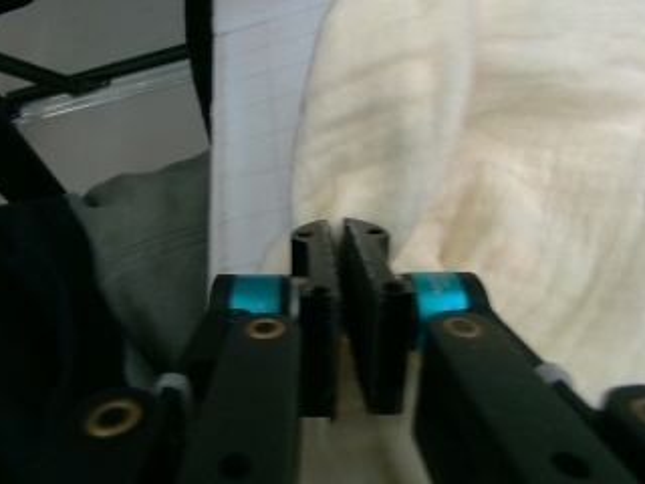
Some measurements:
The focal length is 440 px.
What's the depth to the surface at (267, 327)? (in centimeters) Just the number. 6.9
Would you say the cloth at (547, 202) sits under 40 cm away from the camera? Yes
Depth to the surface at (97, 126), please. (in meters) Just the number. 1.207
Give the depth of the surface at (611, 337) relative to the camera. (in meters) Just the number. 0.123
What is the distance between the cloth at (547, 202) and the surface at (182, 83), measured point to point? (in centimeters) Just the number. 126.8
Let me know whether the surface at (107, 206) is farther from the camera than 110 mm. Yes
